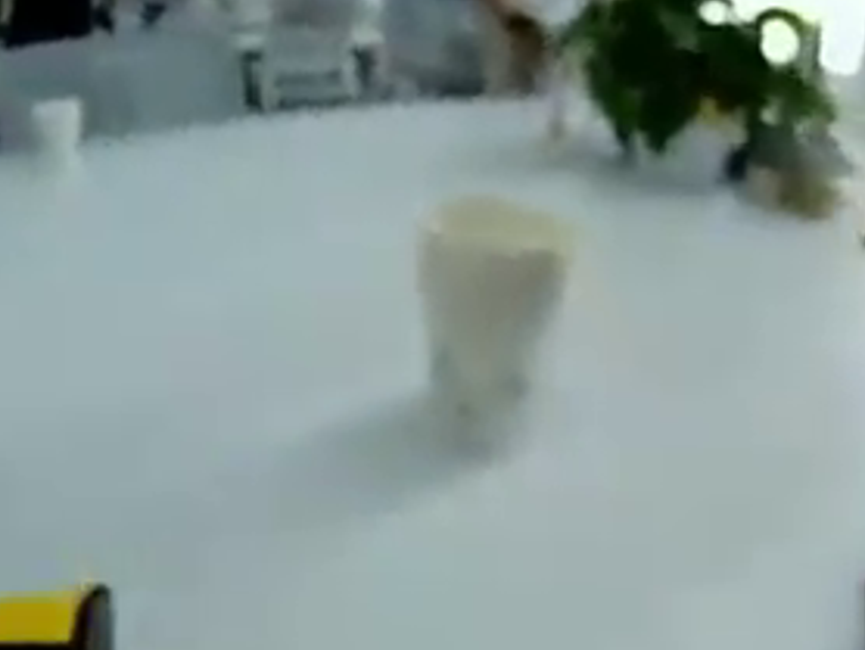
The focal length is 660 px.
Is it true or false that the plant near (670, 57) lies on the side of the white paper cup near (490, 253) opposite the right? False.
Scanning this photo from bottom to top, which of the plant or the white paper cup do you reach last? The plant.
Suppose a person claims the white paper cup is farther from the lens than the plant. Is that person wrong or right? Wrong.
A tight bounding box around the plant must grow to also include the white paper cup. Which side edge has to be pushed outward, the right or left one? Left.
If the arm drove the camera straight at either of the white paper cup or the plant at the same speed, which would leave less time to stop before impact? The white paper cup.
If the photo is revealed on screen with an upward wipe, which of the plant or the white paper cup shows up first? The white paper cup.
